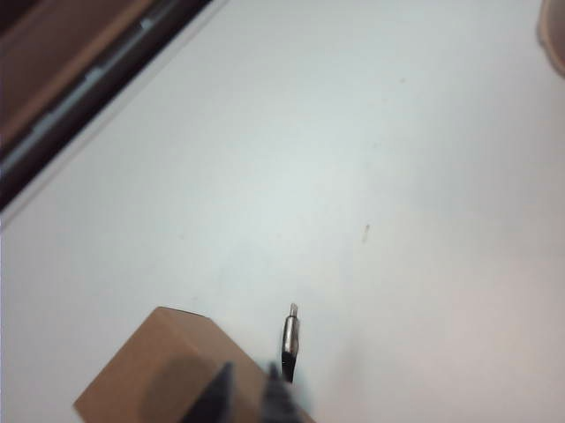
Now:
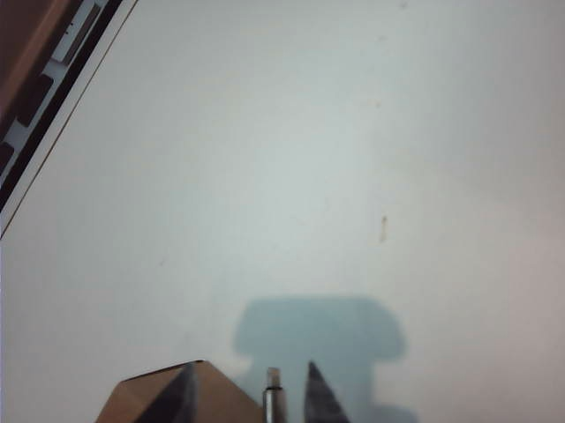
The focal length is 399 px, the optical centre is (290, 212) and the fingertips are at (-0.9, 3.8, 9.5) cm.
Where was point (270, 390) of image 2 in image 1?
[291, 317]
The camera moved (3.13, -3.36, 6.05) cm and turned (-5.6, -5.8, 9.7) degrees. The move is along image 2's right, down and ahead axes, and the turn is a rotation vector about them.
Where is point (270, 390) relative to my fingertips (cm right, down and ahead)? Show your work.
In image 1: (291, 317)
Lens distortion: small
Corrected for the turn = (291, 317) rotated by (5.6, 5.8, -9.7) degrees = (345, 272)
Disparity in y = 272 - 390 = -118 px
Pixels from centre = 272 - 212 = 60 px
Depth = (focal length * move down - pixels from centre * move ahead) / disparity = (399 * (-3.36) - 60 * 6.05) / (-118) = (-1340.64 - 363) / (-118) = -1703.64 / (-118) = 14.4 cm
Right of the camera = (x - centre x) * depth / focal length = (270 - 290) * 14.4 / 399 = -0.7 cm
Down from the camera = (y - centre y) * depth / focal length = (390 - 212) * 14.4 / 399 = 6.4 cm
From the fingertips = (right, down, depth) - fingertips = (-0.7, 6.4, 14.4) - (-0.9, 3.8, 9.5) = (0.2, 2.6, 4.9) cm
Is that point where the fingertips would close? no
